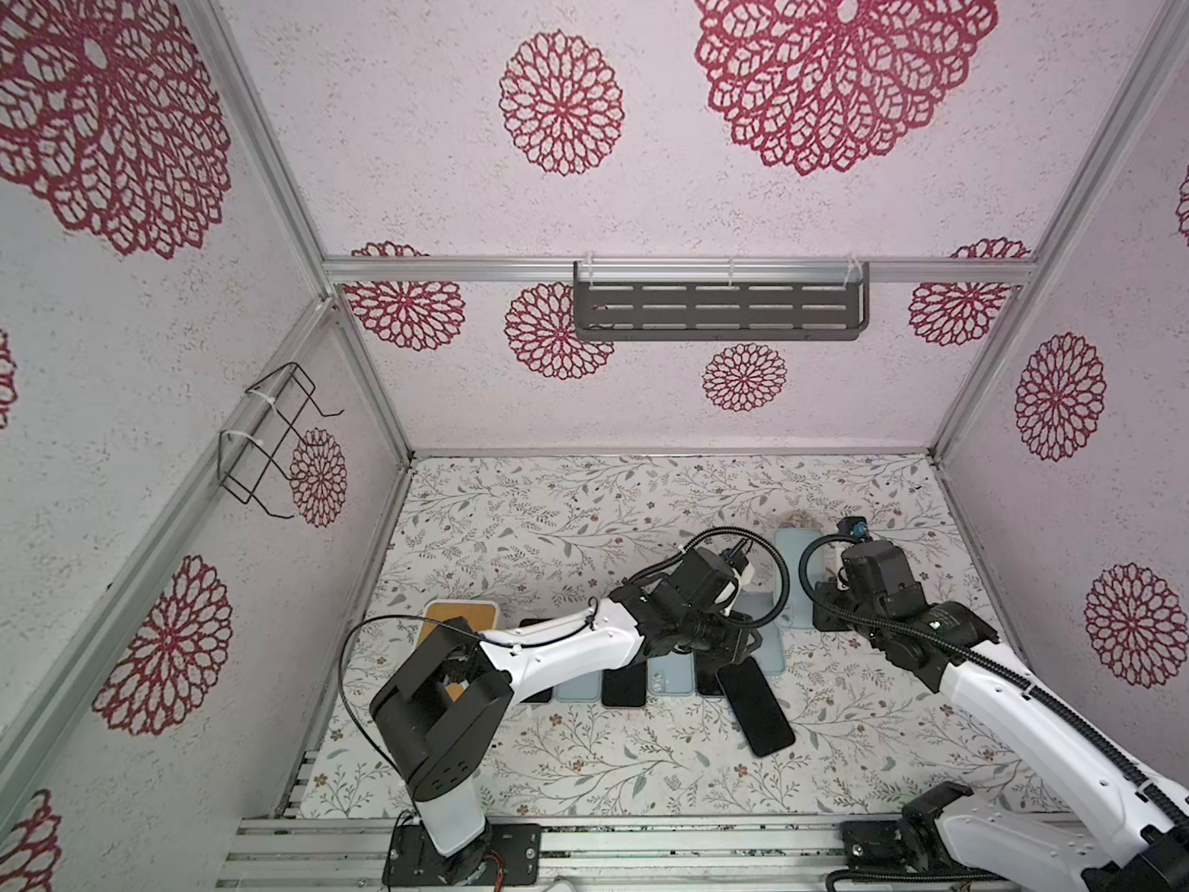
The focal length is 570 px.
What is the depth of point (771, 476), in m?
1.20
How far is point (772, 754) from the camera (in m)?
0.84
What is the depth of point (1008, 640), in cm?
97.2
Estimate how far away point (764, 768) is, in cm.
83.7
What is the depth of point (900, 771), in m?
0.83
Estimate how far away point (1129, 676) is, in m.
0.81
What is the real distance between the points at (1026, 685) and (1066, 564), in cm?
55.4
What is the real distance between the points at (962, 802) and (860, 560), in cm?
31.9
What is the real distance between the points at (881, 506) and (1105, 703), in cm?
47.2
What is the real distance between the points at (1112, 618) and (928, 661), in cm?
50.2
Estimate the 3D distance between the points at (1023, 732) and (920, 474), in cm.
81.4
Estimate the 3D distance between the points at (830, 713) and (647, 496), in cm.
52.8
